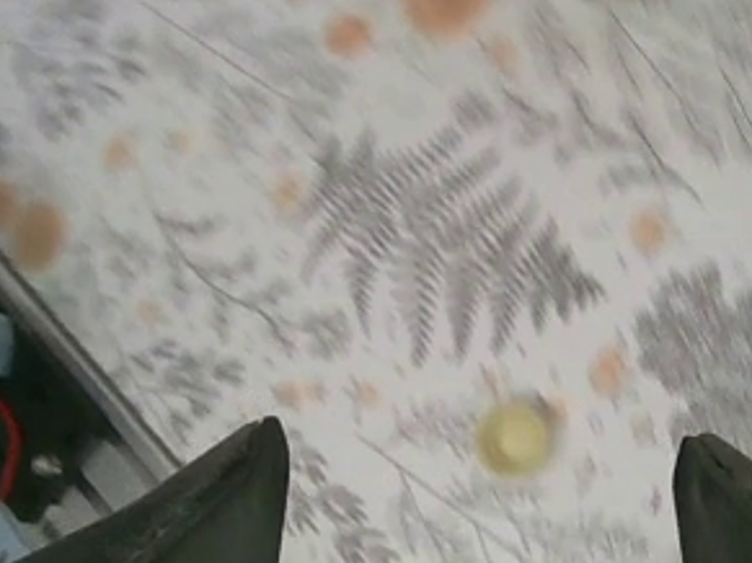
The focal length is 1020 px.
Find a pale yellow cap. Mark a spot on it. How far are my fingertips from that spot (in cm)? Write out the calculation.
Where the fingertips would meet: at (479, 447), depth ≈ 14.9 cm
Pale yellow cap: at (515, 437), depth ≈ 41.6 cm
Forward = object depth − fingertip depth = 41.6 − 14.9 = 26.7 cm
Right of the fingertips ≈ 1.2 cm
Down from the fingertips ≈ 3.1 cm
Straight-line distance = √(forward² + right² + down²) = √(26.7² + 1.2² + 3.1²) = 26.9 cm
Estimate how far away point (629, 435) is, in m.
0.397
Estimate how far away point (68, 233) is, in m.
0.545
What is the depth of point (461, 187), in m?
0.446
